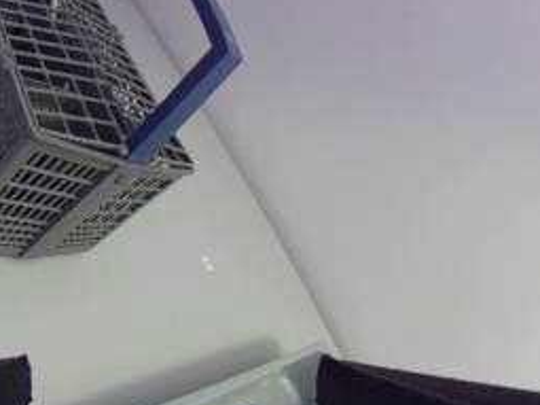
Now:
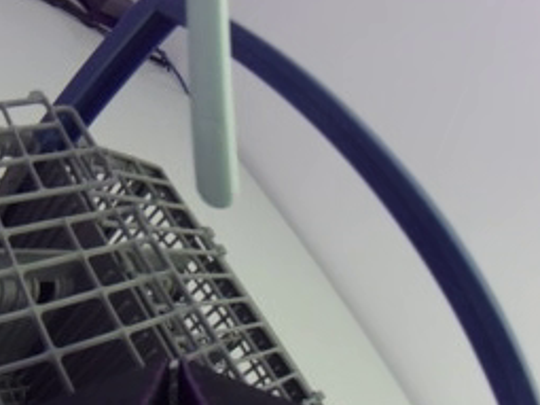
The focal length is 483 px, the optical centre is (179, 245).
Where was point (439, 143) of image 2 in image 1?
[324, 39]
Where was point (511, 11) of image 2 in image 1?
out of view
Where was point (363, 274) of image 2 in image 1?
[251, 139]
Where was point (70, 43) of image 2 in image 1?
out of view
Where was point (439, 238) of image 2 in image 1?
out of view
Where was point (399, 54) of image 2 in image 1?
out of view
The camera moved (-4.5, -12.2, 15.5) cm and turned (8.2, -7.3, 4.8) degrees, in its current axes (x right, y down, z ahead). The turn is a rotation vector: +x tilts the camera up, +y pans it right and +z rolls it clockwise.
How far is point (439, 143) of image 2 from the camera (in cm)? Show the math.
In image 1: (324, 39)
Lens distortion: too large to triangulate
Depth by eye: about 58.5 cm
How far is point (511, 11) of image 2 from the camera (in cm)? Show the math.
In image 1: out of view, so can't triangulate
Depth by eye: about 49.9 cm
